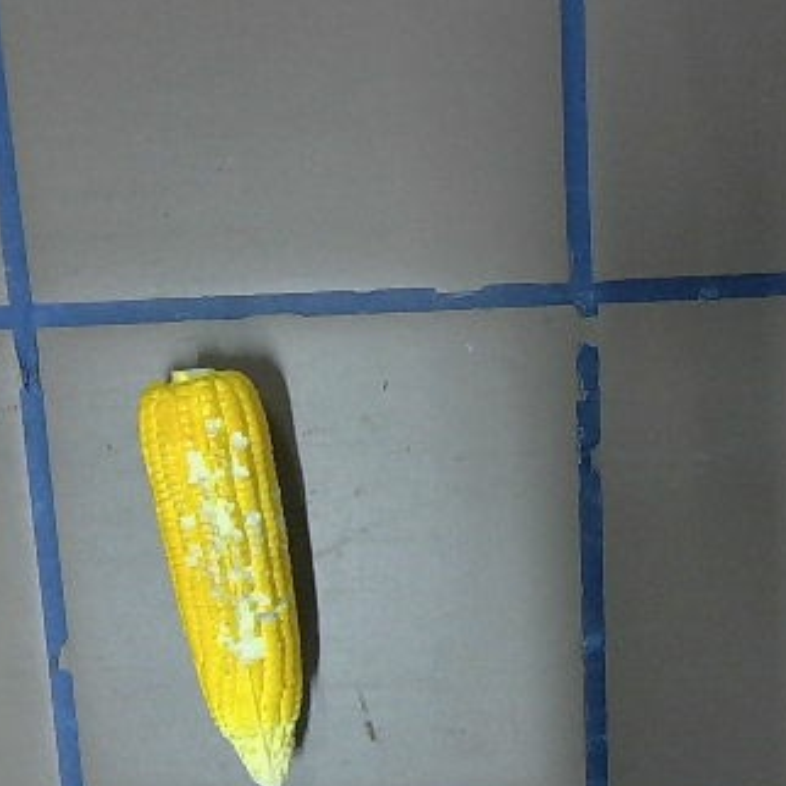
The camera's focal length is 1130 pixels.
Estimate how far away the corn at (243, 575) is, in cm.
46.4
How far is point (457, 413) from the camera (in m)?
0.490
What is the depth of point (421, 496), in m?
0.497
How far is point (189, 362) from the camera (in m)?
0.487
